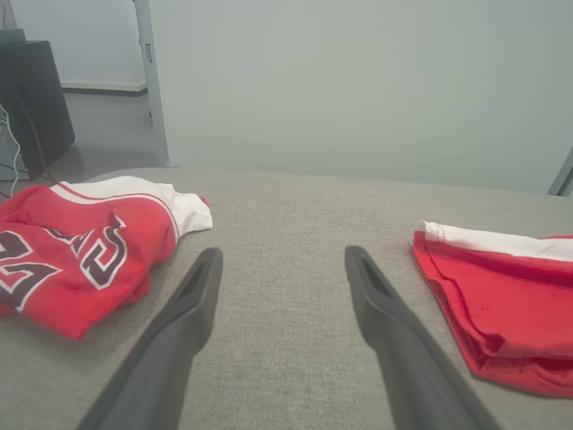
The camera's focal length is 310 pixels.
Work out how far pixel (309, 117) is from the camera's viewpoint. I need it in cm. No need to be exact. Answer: I'd say 67 cm.
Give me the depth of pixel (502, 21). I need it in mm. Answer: Estimated at 555 mm.
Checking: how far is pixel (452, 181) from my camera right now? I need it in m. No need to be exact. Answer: Depth: 0.75 m.
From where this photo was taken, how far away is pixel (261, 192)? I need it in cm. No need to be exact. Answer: It's roughly 39 cm from the lens.
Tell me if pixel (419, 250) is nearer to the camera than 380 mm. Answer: yes
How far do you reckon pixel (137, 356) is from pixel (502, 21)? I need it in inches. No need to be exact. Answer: approx 30 in
